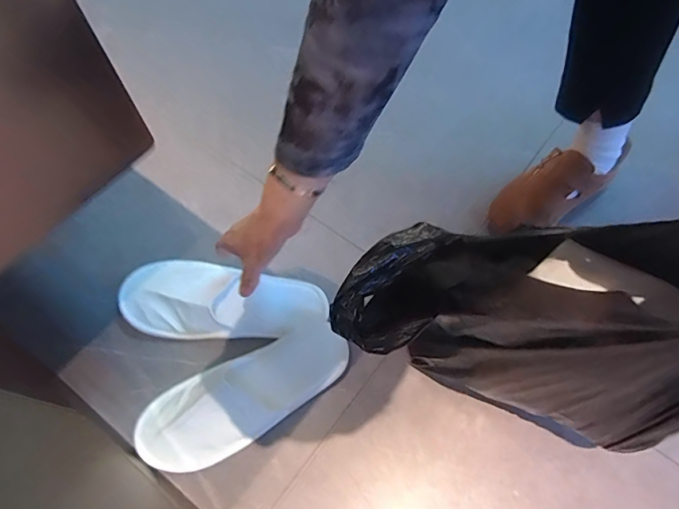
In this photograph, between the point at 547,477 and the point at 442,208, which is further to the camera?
the point at 442,208

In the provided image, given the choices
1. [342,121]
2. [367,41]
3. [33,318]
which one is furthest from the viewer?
[33,318]

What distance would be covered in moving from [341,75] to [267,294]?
1.238ft

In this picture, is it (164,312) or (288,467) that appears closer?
(288,467)

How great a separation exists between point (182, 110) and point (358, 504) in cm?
67.6

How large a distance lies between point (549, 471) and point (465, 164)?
49.4 cm

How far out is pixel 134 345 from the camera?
0.64 metres

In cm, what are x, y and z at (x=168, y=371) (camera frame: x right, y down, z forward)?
(-23.5, 16.0, 62.4)

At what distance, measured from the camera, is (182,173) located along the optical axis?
2.446ft

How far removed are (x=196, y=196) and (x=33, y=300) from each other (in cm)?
26.5

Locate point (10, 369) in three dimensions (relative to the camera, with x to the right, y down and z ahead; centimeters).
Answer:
(-41.3, 14.5, 58.1)

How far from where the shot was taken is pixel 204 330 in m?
0.62

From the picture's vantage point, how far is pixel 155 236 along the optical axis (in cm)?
70.2

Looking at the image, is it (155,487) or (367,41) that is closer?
(367,41)

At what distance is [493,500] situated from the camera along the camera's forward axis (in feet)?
1.77

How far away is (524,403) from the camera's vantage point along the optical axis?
481 mm

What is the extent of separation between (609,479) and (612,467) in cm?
1.5

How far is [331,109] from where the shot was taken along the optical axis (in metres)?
0.36

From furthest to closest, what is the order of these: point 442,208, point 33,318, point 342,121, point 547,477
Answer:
point 442,208 → point 33,318 → point 547,477 → point 342,121

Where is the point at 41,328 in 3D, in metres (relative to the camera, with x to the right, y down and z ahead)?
(-0.394, 0.099, 0.613)

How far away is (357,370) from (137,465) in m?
0.30

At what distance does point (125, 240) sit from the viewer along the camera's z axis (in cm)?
68.7

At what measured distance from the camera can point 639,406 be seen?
1.198 feet
